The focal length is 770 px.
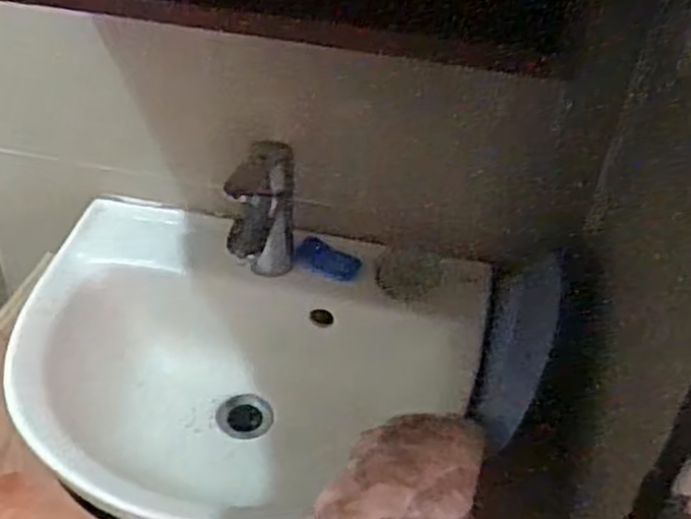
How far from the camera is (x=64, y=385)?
81.8 centimetres

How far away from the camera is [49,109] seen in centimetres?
108.9

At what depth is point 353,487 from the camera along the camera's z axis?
0.64 meters

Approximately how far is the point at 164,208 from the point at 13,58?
39.4 cm

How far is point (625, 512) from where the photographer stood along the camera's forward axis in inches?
21.11

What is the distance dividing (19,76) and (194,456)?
2.023ft

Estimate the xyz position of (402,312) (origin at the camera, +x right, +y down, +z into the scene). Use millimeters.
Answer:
(61, 57, 825)

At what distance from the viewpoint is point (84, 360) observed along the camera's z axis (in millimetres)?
835

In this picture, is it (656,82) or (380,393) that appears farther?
(380,393)

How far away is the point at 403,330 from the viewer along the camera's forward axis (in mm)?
820

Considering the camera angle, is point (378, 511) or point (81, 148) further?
point (81, 148)

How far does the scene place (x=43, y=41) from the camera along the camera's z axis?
1.07 meters

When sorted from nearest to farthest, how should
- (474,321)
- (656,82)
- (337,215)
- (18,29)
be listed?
(656,82) → (474,321) → (337,215) → (18,29)

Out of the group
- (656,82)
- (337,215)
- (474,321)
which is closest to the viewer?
(656,82)

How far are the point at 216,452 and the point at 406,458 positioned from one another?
0.849 ft

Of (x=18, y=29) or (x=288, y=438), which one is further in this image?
(x=18, y=29)

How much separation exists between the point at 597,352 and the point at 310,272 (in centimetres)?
35.5

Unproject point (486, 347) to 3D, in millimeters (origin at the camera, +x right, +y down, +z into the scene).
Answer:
(142, 89, 778)

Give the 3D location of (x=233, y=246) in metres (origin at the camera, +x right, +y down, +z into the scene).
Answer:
(-0.110, -0.012, 0.749)

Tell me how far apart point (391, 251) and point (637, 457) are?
0.38 m

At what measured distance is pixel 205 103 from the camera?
0.88m

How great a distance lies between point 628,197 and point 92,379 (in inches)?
22.62

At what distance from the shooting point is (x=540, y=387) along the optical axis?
676 millimetres
